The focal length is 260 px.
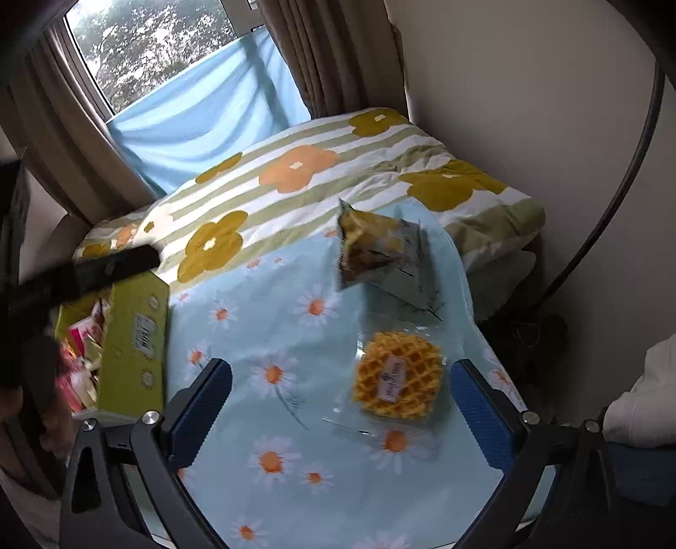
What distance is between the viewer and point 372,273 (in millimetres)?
273

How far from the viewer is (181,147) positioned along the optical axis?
1.149 m

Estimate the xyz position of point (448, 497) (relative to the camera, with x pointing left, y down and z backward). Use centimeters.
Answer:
(-10.2, 19.2, -16.6)

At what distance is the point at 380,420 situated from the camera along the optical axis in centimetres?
23.0

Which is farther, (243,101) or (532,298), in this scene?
(243,101)

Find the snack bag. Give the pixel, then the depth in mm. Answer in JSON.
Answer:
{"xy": [376, 249], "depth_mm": 258}

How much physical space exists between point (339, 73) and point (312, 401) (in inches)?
53.18

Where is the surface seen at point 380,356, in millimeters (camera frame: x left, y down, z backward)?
(-41, 63, -240)

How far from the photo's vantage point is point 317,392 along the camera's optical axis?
261 millimetres

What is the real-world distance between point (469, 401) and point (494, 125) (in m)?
0.847

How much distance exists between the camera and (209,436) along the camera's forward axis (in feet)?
0.844

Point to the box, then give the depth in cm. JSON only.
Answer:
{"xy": [135, 338], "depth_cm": 27.6}

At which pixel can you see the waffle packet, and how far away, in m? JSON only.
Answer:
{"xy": [397, 376], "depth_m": 0.225}

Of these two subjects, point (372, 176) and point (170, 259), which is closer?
point (372, 176)

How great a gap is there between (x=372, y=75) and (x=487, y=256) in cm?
109.4

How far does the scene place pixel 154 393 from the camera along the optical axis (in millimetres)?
279

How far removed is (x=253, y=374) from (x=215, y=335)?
0.094m

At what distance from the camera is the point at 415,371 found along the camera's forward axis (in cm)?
22.4

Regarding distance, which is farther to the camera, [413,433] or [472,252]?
[472,252]

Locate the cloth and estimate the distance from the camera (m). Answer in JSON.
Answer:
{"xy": [275, 317], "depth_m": 0.327}

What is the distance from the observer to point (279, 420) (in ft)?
0.831
